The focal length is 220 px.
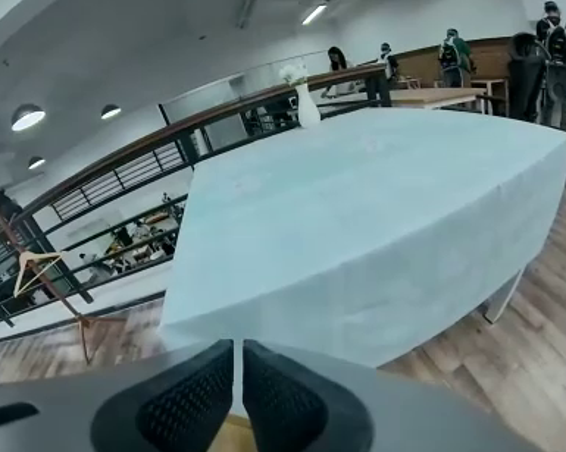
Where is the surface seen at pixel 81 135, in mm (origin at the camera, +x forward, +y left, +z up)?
(4269, 5280, 2525)

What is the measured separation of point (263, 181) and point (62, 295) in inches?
55.92

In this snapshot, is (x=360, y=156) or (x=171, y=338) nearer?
(x=171, y=338)

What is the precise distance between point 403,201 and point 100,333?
1.794 meters

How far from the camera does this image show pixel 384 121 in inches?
31.00

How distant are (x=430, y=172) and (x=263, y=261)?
32.0 centimetres

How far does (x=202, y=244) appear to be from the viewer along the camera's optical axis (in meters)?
0.327

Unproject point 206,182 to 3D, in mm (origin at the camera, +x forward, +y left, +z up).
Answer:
(645, 230, 134)

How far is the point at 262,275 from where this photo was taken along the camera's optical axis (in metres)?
0.240

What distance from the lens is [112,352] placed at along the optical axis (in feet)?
3.221

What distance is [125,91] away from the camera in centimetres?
420.2

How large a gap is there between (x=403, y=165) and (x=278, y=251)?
306mm

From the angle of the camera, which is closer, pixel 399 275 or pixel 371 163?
pixel 399 275

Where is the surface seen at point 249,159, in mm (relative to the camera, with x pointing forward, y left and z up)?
(762, 114, 236)

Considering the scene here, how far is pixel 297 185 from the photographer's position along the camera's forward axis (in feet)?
1.430

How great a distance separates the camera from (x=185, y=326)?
0.207m

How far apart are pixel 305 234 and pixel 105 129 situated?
270.75 inches

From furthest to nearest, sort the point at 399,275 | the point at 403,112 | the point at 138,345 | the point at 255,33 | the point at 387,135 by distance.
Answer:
the point at 255,33, the point at 138,345, the point at 403,112, the point at 387,135, the point at 399,275

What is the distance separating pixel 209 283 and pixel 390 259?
21.0 centimetres

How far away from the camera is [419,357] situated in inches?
29.10

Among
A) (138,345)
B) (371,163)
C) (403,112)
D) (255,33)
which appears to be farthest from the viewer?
(255,33)

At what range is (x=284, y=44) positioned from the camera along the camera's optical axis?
5.183 metres
